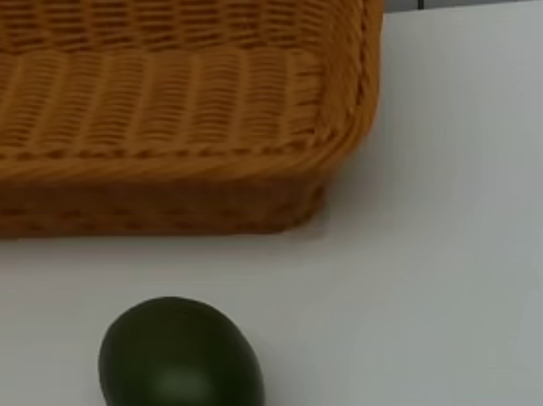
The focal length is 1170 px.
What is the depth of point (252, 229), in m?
0.56
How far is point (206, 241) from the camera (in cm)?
55.9
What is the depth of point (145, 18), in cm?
66.2
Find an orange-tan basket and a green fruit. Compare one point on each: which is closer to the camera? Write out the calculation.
Orange-tan basket: at (108, 81), depth ~ 65.4 cm
Green fruit: at (178, 367), depth ~ 43.1 cm
Comparison: 43.1 < 65.4
Closer to the camera: green fruit
